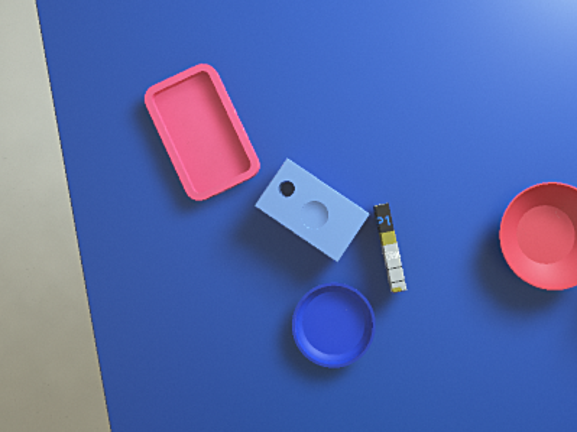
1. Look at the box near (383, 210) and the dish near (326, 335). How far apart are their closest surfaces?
2.0 cm
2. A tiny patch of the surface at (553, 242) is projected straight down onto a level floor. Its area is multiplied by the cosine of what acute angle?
0 deg
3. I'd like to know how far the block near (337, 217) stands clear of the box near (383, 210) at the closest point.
0.5 cm
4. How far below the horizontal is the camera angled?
86 deg
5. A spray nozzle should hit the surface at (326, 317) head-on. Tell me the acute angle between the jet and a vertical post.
0 deg
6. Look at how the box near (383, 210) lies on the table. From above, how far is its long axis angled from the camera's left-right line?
79 deg
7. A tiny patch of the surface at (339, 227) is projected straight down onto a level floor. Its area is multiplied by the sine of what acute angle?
90 deg
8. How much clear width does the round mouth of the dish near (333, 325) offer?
6.2 cm
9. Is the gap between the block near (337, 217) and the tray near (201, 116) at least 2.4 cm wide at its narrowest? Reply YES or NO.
NO
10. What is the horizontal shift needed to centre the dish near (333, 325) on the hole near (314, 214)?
8.8 cm
